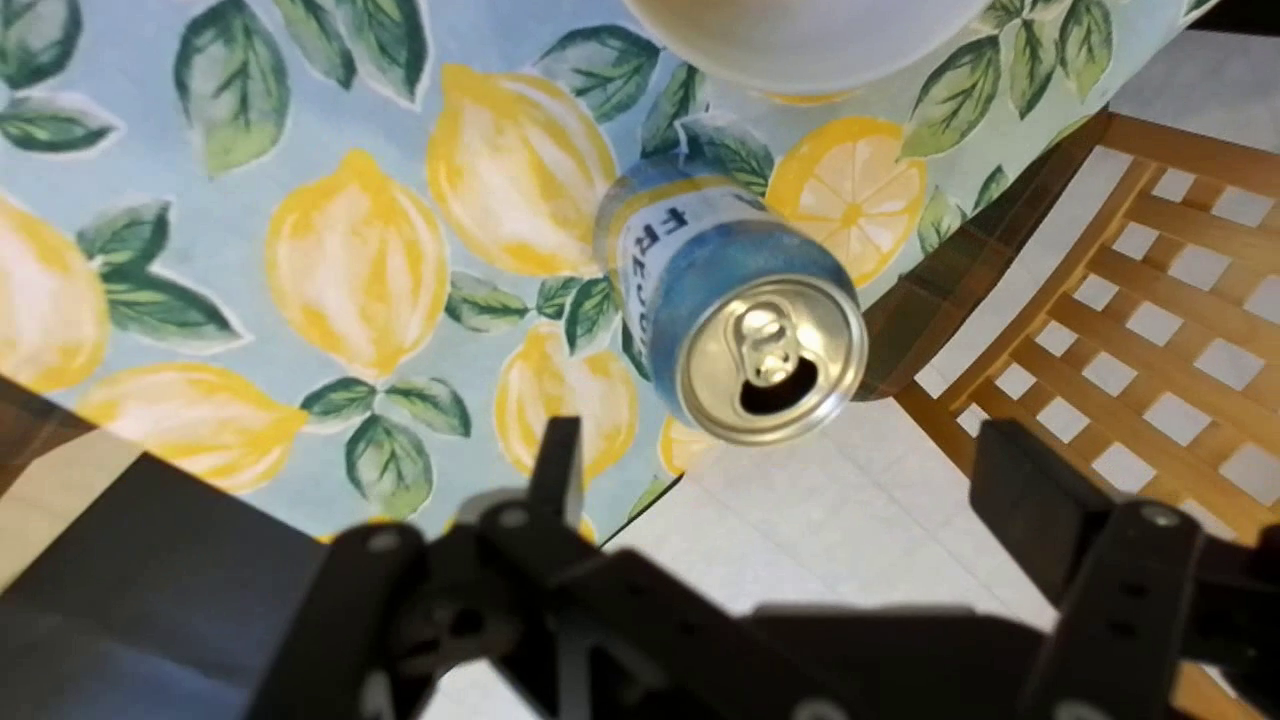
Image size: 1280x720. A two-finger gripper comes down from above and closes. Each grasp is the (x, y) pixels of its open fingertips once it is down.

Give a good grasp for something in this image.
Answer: [[619, 392], [846, 225]]

